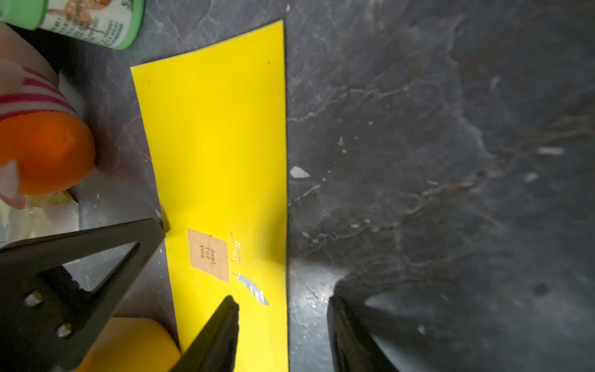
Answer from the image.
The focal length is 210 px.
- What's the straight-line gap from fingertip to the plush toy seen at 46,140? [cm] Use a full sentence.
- The distance separating the plush toy seen at 46,140 from the fingertips is 19.8 centimeters.
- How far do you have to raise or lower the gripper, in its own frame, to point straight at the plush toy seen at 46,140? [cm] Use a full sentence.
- The gripper's vertical error to the plush toy seen at 46,140, expressed in its own frame, is 4.9 centimeters up.
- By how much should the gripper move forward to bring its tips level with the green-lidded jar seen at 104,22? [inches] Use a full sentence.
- The along-axis distance from the fingertips to the green-lidded jar seen at 104,22 works out to 3.1 inches.
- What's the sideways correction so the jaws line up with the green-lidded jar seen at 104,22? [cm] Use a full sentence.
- The side-to-side move that centers the gripper on the green-lidded jar seen at 104,22 is 10.4 centimeters left.
